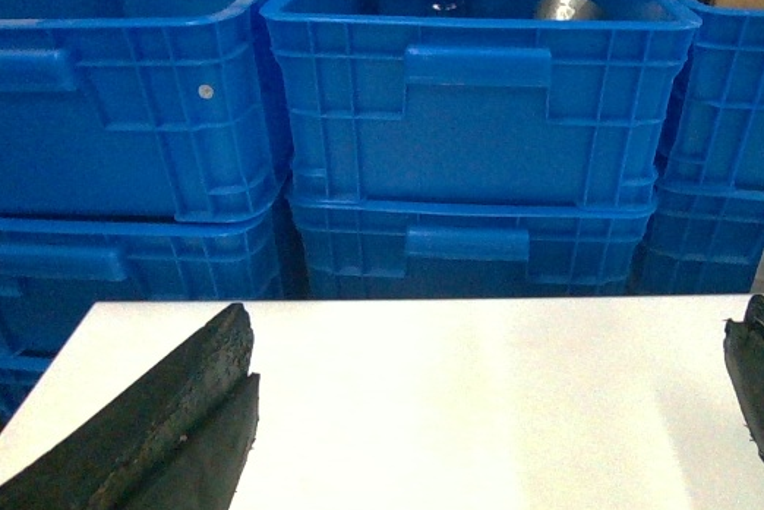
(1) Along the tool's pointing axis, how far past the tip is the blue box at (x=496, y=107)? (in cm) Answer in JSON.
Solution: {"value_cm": 33.4}
